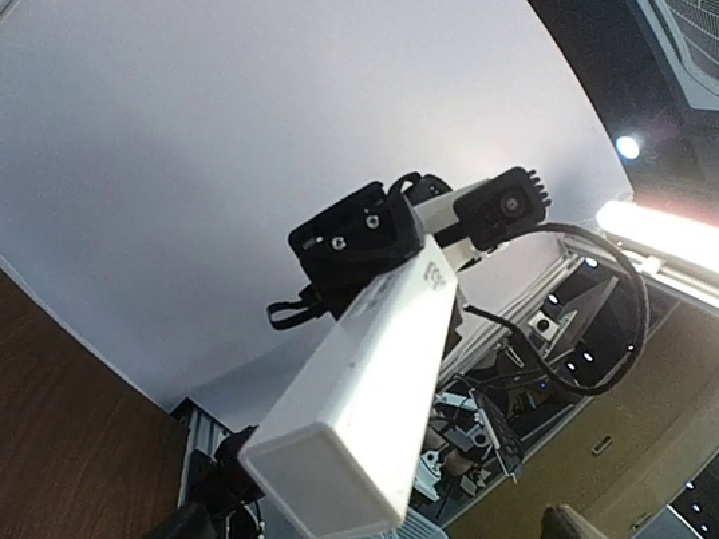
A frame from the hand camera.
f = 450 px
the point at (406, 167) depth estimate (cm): 71.4
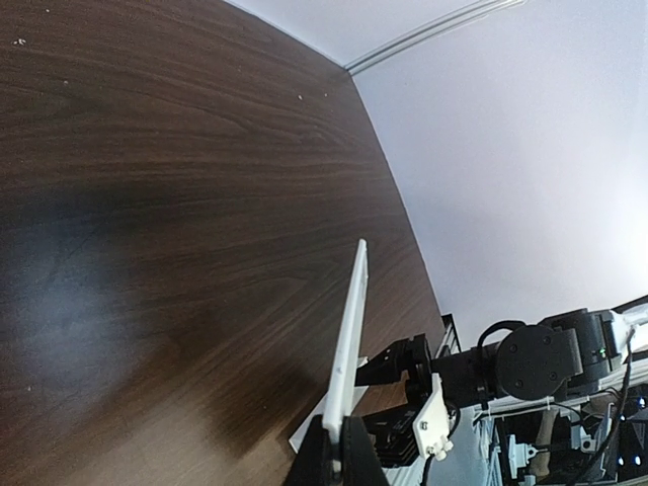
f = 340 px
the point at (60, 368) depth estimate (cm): 14.8
